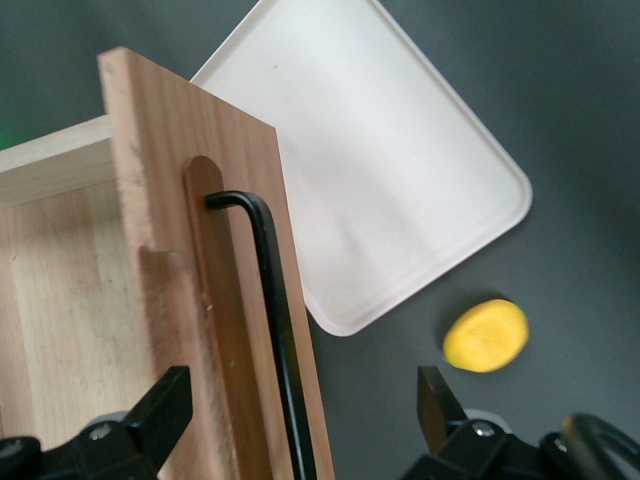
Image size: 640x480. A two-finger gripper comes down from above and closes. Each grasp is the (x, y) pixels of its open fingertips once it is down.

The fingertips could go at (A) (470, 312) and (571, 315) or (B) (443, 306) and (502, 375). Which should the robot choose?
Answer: B

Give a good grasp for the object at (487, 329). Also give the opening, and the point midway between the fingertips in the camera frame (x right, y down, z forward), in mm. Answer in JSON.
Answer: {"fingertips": [[455, 304], [511, 363]], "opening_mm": 76, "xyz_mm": [159, 94, 385]}

